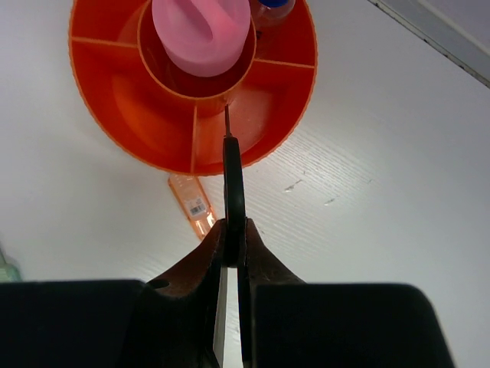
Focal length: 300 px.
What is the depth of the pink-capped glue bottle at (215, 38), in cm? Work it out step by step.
Physical size ≈ 3.6 cm
Opposite edges: (160, 38), (245, 38)
Apparent size = 245 - 160 = 85 px
Distance = focal length * physical size / apparent size = 300 * 3.6 / 85 = 12.7 cm
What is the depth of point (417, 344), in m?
0.029
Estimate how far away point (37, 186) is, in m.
0.264
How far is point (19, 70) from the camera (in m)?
0.251
